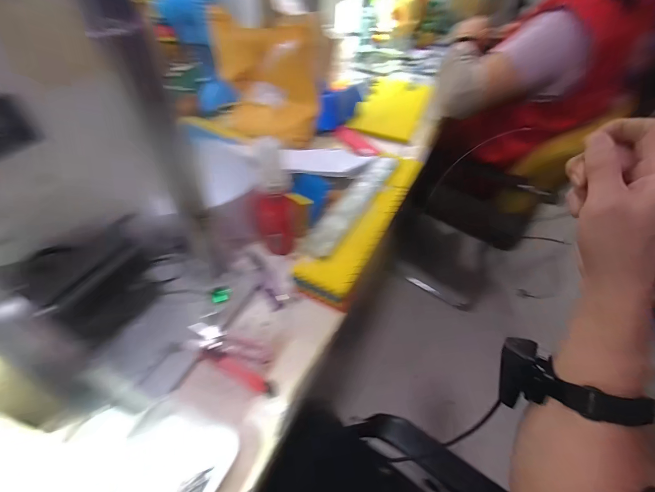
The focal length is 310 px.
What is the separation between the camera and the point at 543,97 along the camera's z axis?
2.251ft

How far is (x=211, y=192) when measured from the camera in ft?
1.555

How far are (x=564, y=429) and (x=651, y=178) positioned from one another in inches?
9.29

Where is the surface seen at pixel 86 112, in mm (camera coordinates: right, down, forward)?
(-235, -131, 299)

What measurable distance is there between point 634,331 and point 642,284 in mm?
40

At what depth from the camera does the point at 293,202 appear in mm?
480

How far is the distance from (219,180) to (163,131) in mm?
207

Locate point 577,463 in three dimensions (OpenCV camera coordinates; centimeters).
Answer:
(22.4, 19.4, 27.4)

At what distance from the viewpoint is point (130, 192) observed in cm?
36.6

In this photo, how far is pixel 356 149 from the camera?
0.696m

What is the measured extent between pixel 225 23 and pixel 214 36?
0.039 meters

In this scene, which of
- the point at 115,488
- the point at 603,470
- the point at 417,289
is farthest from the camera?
the point at 417,289

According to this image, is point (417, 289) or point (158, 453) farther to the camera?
point (417, 289)

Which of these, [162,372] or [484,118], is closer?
[162,372]

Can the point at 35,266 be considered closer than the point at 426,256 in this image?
Yes

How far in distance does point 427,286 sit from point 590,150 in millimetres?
1095

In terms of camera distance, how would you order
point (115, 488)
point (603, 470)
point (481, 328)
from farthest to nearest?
point (481, 328) → point (115, 488) → point (603, 470)

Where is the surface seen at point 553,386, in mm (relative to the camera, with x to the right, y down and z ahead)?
(217, 135, 295)

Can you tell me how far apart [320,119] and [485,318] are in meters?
0.994

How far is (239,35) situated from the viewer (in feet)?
2.062

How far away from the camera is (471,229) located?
98.3cm

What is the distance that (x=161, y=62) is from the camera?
100.6 centimetres

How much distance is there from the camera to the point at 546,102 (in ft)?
2.244
